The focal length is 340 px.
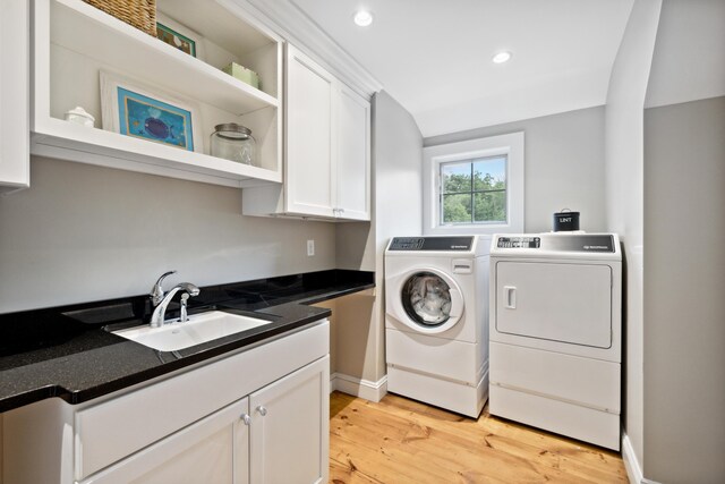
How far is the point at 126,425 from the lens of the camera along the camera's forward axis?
839 mm

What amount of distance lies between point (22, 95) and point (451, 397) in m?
2.52

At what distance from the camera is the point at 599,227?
2.56 m

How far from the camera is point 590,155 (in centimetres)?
260

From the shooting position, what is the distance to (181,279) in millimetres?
1592

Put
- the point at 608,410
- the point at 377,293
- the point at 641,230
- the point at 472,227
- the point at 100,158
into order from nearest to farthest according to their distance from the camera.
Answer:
the point at 100,158, the point at 641,230, the point at 608,410, the point at 377,293, the point at 472,227

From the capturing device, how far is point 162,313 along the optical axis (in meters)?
1.35

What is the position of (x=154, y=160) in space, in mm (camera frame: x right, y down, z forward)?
(-823, -323, 1339)

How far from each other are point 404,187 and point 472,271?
1042mm

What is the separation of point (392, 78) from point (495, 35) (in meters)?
0.74

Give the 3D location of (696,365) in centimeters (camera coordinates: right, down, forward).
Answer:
(140, 52, 141)

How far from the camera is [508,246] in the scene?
219 centimetres

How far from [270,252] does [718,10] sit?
7.39ft

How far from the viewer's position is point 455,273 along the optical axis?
88.5 inches

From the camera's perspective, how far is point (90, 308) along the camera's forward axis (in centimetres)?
127

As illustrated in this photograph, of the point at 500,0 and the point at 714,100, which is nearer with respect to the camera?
the point at 714,100

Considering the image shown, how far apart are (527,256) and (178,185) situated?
198 centimetres

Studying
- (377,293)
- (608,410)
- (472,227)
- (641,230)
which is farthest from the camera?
(472,227)

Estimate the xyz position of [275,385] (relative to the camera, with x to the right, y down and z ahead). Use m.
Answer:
(-0.32, 0.54, 1.26)

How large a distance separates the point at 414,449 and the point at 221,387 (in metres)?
1.35

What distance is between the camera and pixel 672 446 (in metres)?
1.46

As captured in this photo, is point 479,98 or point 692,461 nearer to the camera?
point 692,461
